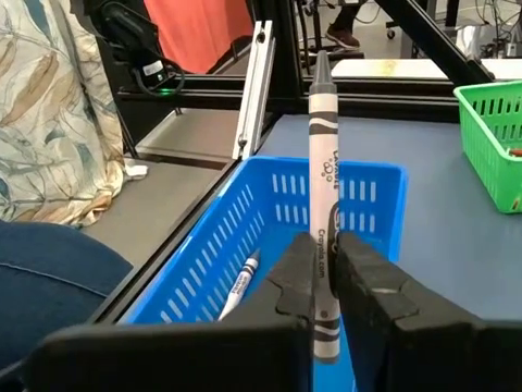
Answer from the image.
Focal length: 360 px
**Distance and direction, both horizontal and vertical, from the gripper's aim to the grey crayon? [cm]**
left: 0.2 cm, then up: 2.2 cm

